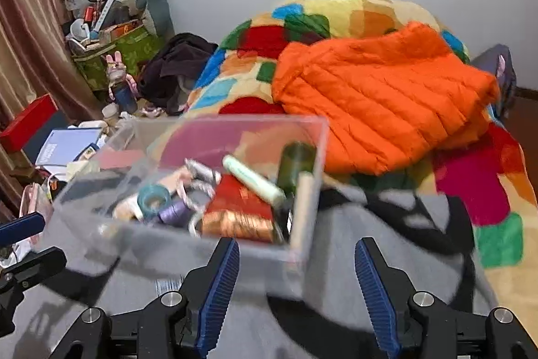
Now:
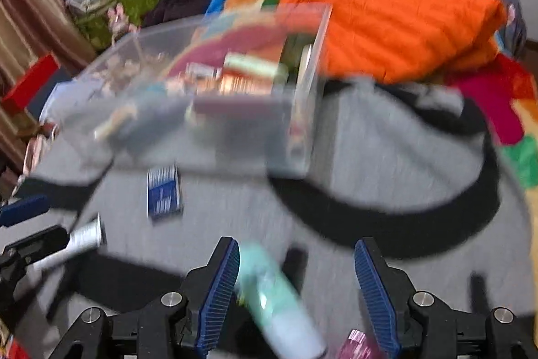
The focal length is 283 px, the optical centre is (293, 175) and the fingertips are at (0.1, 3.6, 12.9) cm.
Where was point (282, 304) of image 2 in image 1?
out of view
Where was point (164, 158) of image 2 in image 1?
[170, 267]
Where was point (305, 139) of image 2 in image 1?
[300, 266]
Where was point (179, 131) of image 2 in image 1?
[184, 240]
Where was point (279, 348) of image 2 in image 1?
out of view
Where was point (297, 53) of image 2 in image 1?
[295, 169]
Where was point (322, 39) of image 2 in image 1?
[320, 162]
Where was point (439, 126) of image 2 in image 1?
[425, 246]
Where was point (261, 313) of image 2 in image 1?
out of view
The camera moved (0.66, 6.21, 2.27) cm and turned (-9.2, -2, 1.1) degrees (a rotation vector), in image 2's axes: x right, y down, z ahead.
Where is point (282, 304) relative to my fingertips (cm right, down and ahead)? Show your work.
Match in image 1: out of view, so can't triangulate
Depth by eye ≈ 12.9 cm
Right of the camera ≈ -0.6 cm
Down from the camera ≈ 6.3 cm
From the fingertips = (right, down, depth) - fingertips = (-0.6, 6.3, 12.9) - (0.1, 3.6, 12.9) = (-0.7, 2.7, 0.0) cm
Would the fingertips close on that exact spot? no
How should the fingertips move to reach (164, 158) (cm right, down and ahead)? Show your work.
Match in image 1: (170, 267)
Lens distortion: too large to triangulate
Depth by eye ≈ 21.9 cm
Right of the camera ≈ -10.8 cm
Down from the camera ≈ -1.4 cm
From the fingertips = (right, down, depth) - fingertips = (-10.8, -1.4, 21.9) - (0.1, 3.6, 12.9) = (-10.9, -5.0, 9.0) cm
Would the fingertips close on that exact spot? no
